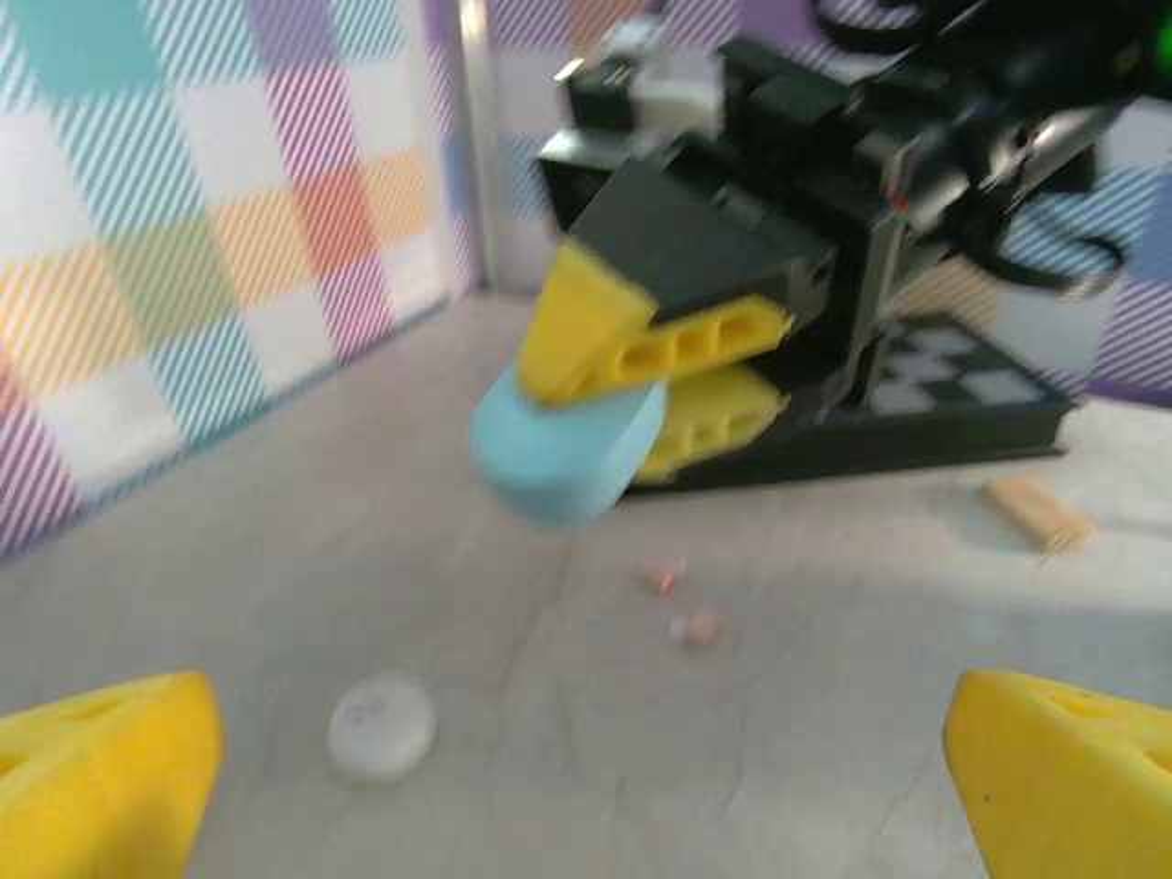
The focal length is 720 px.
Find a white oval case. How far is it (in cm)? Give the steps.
Location: (381, 726)
Edge pixels: (327, 746), (435, 710)
Apparent size = √((435 - 327)² + (746 - 710)²) = 114 px
Actual size ≈ 4.9 cm
Depth = focal length × actual size / apparent size = 720 × 4.9 / 114 = 30.9 cm
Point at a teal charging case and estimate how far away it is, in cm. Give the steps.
Location: (564, 453)
Edge pixels: (470, 438), (645, 455)
Apparent size = √((645 - 470)² + (455 - 438)²) = 176 px
Actual size ≈ 4.4 cm
Depth = focal length × actual size / apparent size = 720 × 4.4 / 176 = 18.0 cm
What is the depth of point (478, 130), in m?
0.799
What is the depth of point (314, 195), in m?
0.658
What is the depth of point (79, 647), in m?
0.402
